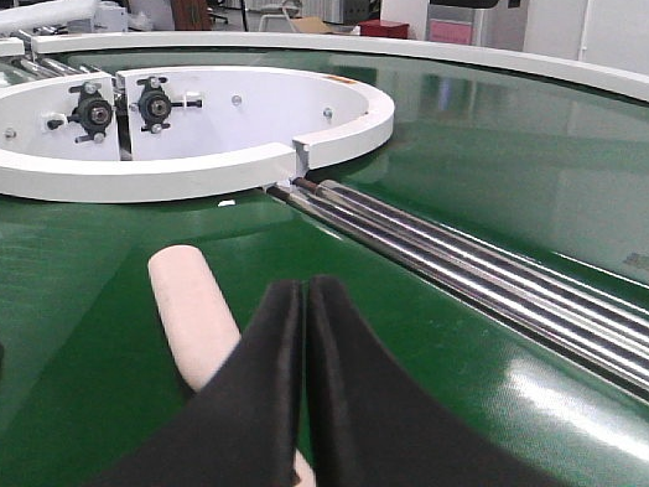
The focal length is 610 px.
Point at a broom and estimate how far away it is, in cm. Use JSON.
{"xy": [192, 312], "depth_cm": 35.8}
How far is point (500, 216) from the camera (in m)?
0.641
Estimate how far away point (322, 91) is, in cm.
110.1
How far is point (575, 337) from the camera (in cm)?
43.2
